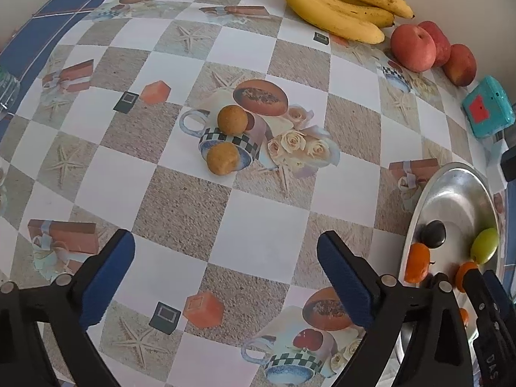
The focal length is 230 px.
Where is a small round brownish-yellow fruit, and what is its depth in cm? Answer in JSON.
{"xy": [233, 119], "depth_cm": 18.1}
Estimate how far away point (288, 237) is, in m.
0.169
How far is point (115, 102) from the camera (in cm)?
21.4
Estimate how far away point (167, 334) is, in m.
0.141
